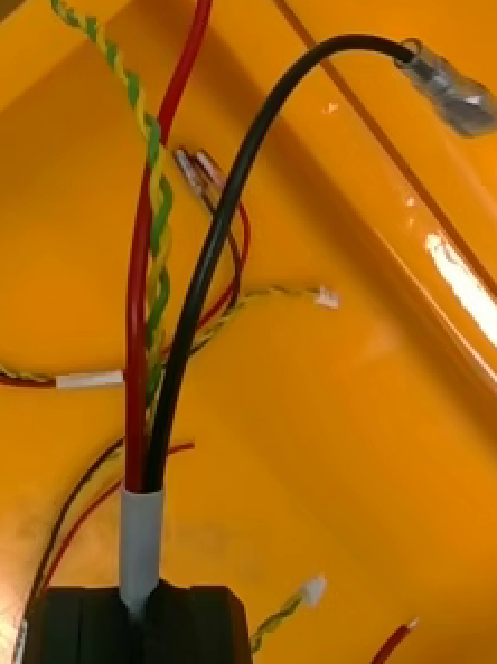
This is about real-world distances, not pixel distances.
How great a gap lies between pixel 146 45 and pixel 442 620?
25.5cm

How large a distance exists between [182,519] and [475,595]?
121 mm

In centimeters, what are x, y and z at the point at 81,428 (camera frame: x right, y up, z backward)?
(-6.1, -3.4, -32.6)

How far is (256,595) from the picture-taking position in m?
0.37

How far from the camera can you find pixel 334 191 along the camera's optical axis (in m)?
0.24

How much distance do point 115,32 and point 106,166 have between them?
0.145 ft

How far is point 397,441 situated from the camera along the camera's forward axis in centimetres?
34.4

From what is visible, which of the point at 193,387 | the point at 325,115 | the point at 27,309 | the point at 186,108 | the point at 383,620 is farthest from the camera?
the point at 383,620

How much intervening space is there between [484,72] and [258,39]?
0.11 metres

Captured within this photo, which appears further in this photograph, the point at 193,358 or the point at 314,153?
the point at 193,358

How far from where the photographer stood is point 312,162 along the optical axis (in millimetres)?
232

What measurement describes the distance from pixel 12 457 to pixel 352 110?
0.18 metres

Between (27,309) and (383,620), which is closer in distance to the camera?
(27,309)

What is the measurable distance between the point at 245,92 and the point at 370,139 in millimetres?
66

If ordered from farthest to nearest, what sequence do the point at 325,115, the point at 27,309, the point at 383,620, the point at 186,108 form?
the point at 383,620, the point at 27,309, the point at 186,108, the point at 325,115

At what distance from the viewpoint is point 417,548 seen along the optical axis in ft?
1.20

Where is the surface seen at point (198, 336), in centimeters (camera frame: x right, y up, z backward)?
(-1.8, -0.1, -31.3)

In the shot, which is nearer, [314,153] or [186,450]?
[314,153]

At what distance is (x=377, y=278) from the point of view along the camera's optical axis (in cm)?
31.4

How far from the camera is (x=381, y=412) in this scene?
338 mm

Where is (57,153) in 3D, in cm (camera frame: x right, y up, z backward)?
(-6.2, 5.8, -28.1)

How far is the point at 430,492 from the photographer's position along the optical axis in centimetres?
35.6

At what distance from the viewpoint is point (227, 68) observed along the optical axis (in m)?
0.28
